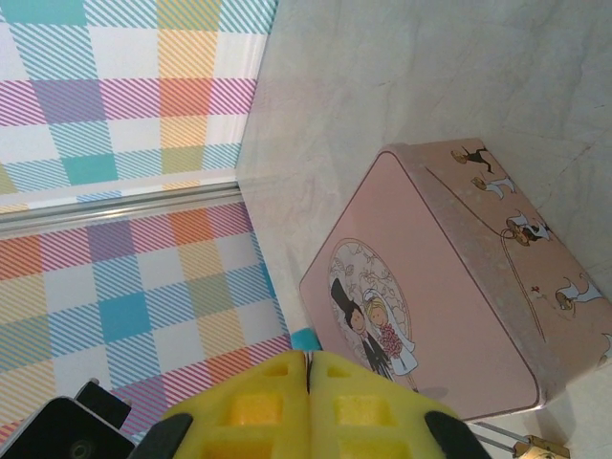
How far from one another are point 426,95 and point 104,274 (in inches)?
28.44

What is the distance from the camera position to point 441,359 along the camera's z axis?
0.246m

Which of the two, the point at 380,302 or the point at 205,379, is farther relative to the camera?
the point at 205,379

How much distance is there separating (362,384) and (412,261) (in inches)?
7.55

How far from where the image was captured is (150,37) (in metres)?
0.537

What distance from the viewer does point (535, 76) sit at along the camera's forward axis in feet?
0.792

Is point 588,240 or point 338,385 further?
point 588,240

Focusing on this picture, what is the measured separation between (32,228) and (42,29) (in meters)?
0.447

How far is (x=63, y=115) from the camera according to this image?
60.1 cm

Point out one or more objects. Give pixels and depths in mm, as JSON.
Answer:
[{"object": "pink tin box", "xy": [449, 277], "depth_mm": 226}]

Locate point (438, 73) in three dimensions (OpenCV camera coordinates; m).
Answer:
(0.113, -0.131, 0.309)

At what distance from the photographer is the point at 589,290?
22.8cm

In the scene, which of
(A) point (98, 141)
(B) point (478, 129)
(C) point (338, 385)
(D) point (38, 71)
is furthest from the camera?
(A) point (98, 141)

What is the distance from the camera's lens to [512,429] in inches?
12.18

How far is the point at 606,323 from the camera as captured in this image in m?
0.216

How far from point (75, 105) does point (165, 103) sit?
140 millimetres

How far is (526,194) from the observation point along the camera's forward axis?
26.1 centimetres

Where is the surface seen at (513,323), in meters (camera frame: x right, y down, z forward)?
(0.112, 0.049, 0.197)
